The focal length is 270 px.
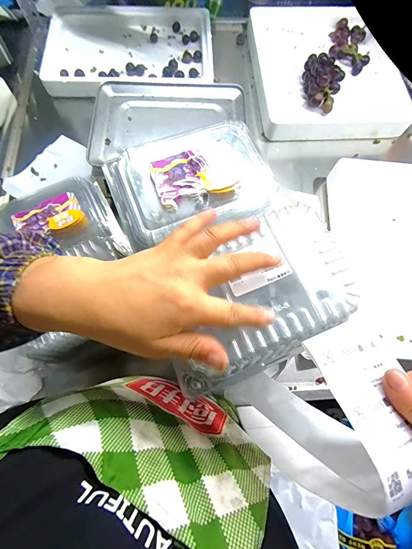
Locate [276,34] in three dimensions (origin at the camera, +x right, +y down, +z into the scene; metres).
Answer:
(0.206, -0.700, 0.799)

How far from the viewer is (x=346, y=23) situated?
77.9 cm

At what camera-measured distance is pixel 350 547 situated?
52.2cm

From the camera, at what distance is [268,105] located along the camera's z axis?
27.40 inches

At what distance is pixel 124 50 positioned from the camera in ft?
2.524

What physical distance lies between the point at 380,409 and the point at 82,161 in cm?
77.7

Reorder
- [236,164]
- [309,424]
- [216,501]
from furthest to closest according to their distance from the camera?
[236,164] → [309,424] → [216,501]

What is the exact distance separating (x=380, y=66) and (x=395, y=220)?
486mm

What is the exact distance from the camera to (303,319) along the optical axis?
0.810ft

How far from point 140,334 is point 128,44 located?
0.926m

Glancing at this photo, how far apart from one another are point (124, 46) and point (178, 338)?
919 millimetres

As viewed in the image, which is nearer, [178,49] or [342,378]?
[342,378]

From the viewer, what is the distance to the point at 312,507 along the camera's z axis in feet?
1.726

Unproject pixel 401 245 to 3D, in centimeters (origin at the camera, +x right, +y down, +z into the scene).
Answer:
(44.1, -6.5, 61.6)

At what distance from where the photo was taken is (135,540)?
178 mm

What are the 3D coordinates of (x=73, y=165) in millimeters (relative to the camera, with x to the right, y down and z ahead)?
(-336, -276, 692)

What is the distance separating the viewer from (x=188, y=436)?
0.917ft

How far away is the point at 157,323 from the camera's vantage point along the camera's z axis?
0.194 meters

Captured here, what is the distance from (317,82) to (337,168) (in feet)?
0.765

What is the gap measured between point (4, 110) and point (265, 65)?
689mm

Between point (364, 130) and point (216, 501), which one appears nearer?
point (216, 501)

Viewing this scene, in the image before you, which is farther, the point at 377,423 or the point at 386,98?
the point at 386,98

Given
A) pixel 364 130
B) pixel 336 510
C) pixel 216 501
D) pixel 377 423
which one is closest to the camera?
pixel 377 423
